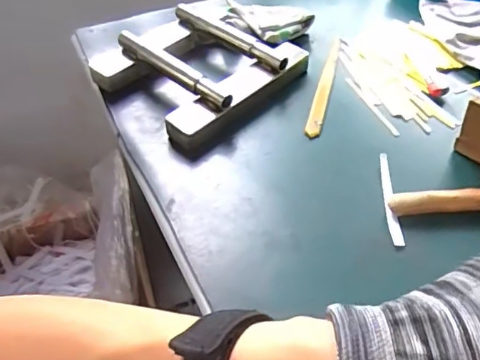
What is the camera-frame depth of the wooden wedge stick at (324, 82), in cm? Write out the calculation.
Edge pixels: (339, 39), (310, 138)
True size across the line of sight: about 12.5 cm
Size in pixels = sqrt((339 - 310)^2 + (138 - 39)^2) = 103 px
Focal length: about 540 px
Distance = focal length * true size / size in pixels = 540 * 12.5 / 103 = 65.5 cm
